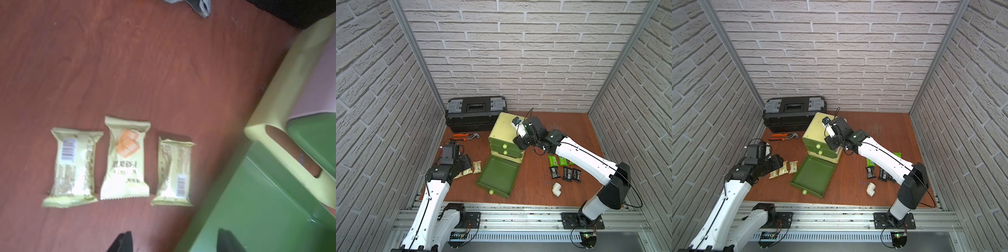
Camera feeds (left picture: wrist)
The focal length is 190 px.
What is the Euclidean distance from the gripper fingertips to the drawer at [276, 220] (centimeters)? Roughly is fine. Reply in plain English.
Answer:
Around 26 cm to the drawer at [276, 220].
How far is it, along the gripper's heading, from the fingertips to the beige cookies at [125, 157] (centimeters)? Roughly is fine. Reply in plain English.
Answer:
About 13 cm along the axis.
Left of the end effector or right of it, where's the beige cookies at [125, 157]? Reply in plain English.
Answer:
Should be left.
